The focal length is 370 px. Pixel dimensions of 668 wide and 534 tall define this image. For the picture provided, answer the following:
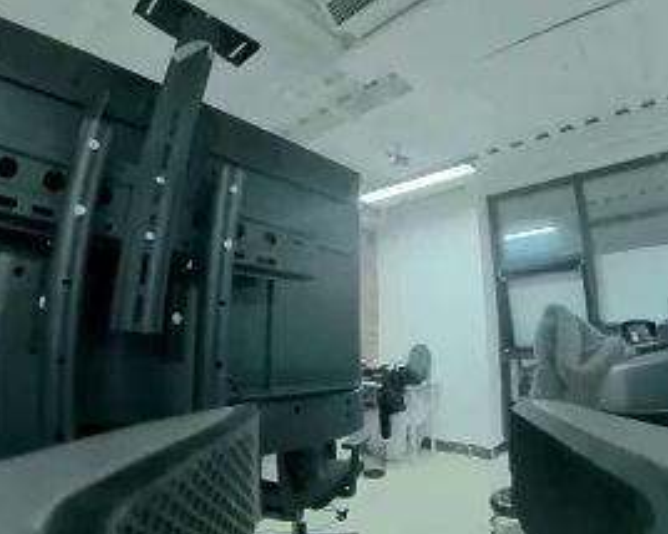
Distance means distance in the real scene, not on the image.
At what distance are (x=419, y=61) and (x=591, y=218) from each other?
8.220ft

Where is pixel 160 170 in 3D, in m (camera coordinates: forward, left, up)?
(0.566, 0.276, 0.146)

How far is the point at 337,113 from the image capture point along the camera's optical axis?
274.9 cm

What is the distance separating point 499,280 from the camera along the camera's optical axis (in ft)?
11.968

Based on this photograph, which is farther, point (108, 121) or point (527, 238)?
point (527, 238)

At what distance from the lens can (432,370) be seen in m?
3.838

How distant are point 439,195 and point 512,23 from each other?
2721 millimetres

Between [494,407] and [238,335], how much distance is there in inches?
132.70

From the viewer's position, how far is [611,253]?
2924 mm

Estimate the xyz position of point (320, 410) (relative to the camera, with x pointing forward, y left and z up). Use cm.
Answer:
(79.8, 3.3, -30.8)

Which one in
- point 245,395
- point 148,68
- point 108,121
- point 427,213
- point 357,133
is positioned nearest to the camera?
point 108,121

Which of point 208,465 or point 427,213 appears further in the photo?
point 427,213

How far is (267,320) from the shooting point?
77.1 cm

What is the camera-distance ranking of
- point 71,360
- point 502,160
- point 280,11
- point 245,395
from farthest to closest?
point 502,160 → point 280,11 → point 245,395 → point 71,360

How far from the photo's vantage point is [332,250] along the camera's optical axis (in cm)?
93.4

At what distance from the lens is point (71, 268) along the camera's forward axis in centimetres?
42.9

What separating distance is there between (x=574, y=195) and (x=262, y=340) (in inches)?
142.20

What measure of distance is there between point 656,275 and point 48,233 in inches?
151.86

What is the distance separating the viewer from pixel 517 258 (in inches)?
140.74

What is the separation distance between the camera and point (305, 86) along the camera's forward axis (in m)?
2.151

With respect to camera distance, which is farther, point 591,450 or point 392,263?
point 392,263

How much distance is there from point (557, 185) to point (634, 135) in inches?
36.62

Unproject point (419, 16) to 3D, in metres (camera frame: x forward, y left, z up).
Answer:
(1.450, -0.366, 1.132)
